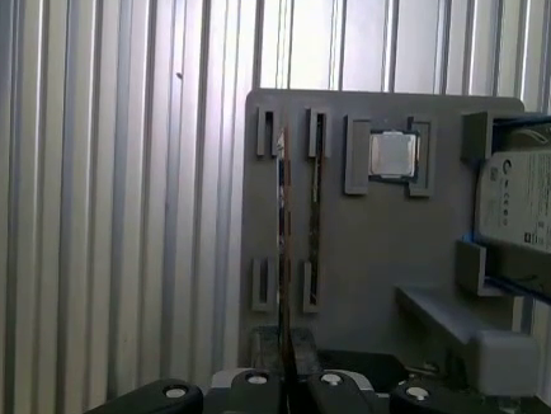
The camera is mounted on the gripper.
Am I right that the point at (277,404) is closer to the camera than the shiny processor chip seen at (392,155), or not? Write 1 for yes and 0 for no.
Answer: 1
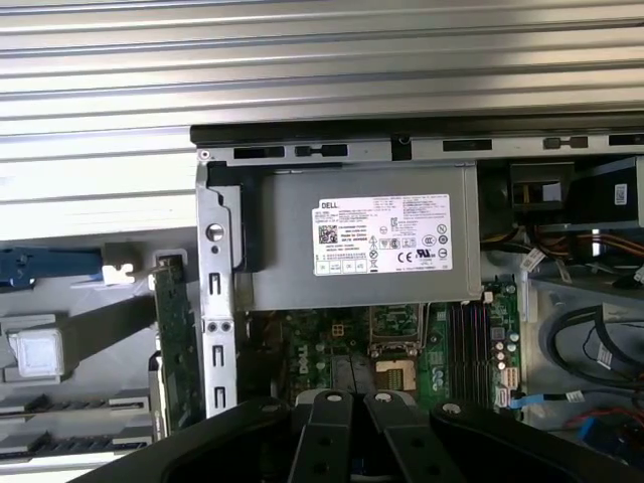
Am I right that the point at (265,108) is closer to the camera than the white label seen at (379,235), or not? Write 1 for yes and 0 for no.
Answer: 0
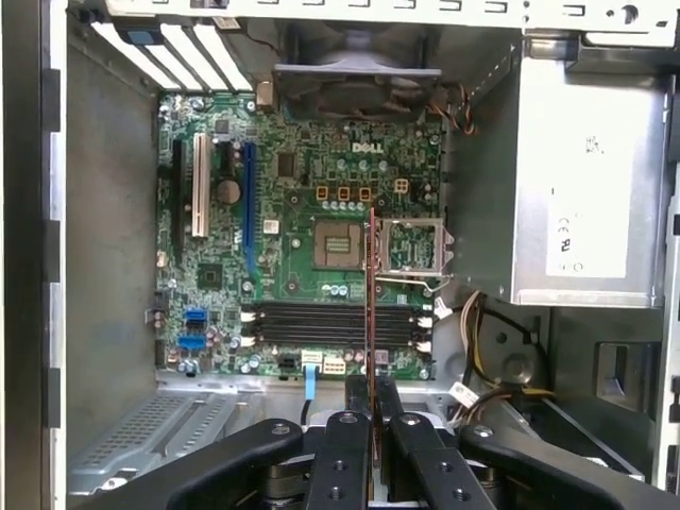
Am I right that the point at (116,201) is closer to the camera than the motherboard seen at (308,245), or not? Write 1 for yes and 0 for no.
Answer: 1
